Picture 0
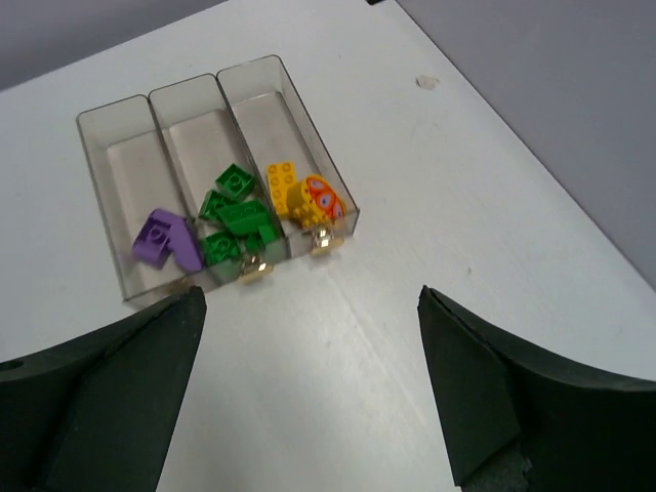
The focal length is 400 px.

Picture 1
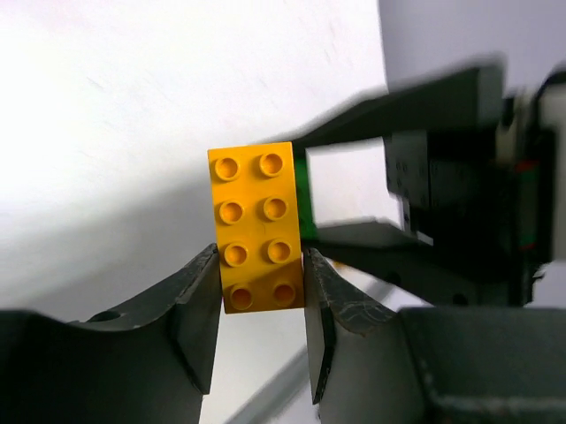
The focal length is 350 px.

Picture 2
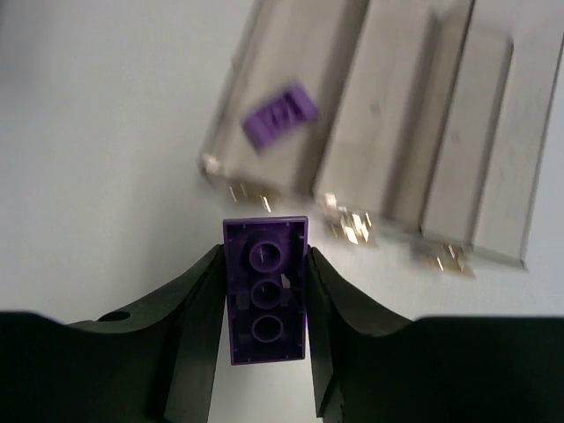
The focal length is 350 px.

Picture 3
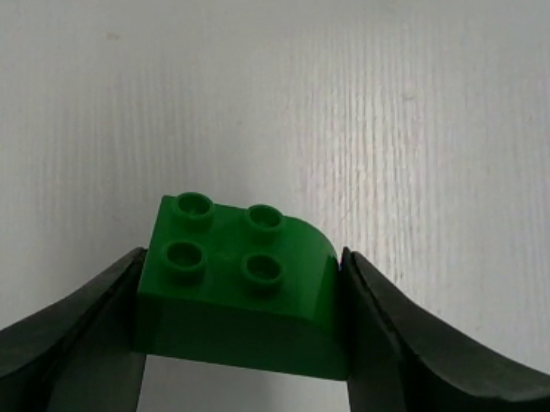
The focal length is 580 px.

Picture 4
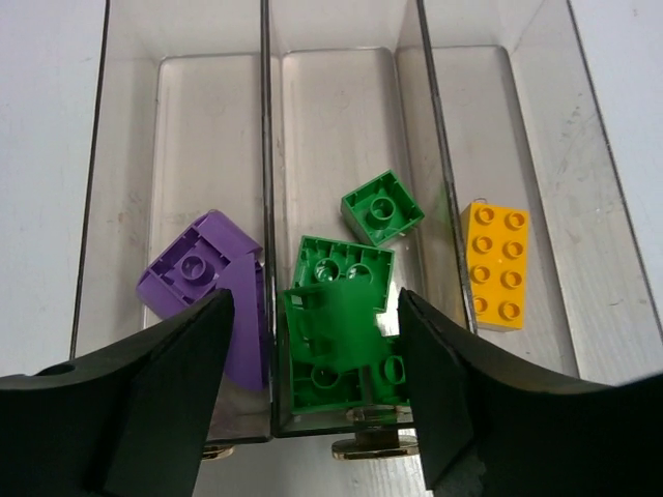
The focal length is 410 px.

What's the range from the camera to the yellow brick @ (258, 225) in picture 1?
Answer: 136 millimetres
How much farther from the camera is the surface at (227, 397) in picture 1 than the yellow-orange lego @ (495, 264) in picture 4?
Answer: 154 millimetres
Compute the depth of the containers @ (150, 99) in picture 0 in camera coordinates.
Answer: 442 millimetres
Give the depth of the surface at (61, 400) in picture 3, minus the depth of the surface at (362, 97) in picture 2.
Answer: -230 millimetres
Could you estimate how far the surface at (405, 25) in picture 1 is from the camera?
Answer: 624 millimetres
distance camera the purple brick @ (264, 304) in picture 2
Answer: 130 millimetres
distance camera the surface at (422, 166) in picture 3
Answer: 291 millimetres
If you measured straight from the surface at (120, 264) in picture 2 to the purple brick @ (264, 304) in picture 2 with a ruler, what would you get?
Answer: 201 millimetres
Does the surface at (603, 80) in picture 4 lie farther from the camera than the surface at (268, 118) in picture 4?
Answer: Yes
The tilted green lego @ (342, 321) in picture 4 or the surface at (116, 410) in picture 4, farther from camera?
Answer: The tilted green lego @ (342, 321) in picture 4
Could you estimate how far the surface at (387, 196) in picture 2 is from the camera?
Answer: 305 millimetres
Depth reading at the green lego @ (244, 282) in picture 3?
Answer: 117 millimetres
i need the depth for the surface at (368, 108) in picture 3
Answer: 292 millimetres
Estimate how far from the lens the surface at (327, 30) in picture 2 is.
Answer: 322 millimetres
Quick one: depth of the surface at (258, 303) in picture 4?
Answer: 190 millimetres
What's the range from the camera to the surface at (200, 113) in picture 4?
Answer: 254 millimetres
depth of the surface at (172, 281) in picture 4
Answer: 202 millimetres
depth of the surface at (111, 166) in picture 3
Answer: 291 millimetres
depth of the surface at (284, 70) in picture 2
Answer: 315 millimetres
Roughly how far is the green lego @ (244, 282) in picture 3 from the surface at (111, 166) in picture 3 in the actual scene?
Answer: 193 millimetres
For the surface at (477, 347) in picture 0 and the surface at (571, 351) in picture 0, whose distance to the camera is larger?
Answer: The surface at (571, 351) in picture 0
